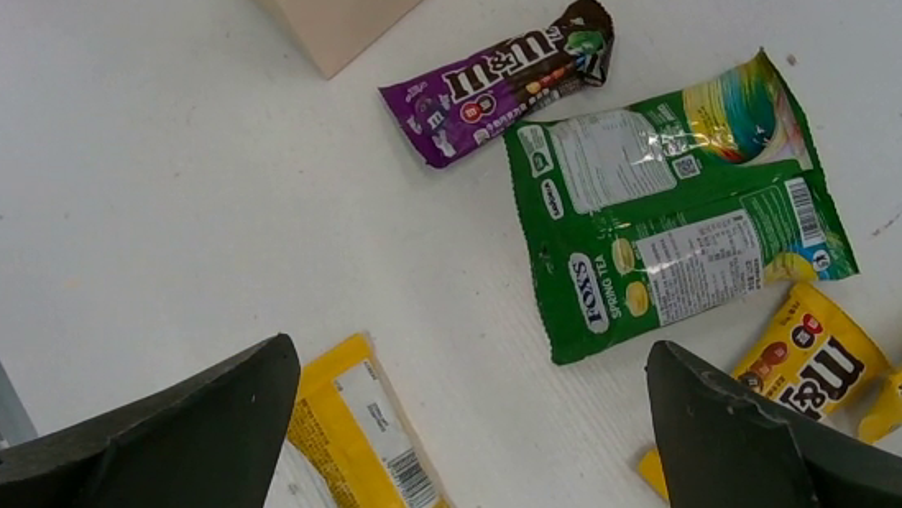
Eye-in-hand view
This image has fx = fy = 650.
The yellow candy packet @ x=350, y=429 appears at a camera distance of 33 centimetres.
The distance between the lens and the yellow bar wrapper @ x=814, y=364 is 34 centimetres.
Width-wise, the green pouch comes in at 16 centimetres.
